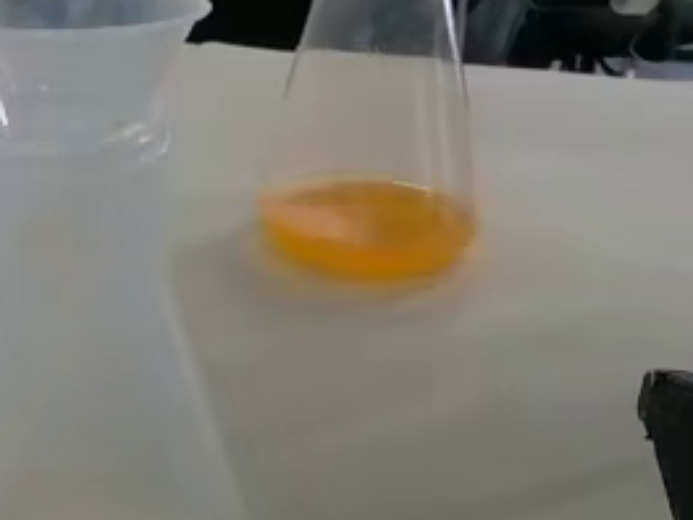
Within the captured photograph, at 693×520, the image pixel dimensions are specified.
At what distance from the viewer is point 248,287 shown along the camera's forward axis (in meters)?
0.410

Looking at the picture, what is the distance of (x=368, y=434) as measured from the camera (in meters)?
0.317

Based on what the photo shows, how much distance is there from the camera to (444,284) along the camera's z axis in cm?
42.2

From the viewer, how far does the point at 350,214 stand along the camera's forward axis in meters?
0.391

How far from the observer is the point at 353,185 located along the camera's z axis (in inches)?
15.20

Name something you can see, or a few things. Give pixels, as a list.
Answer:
- funnel (43, 30)
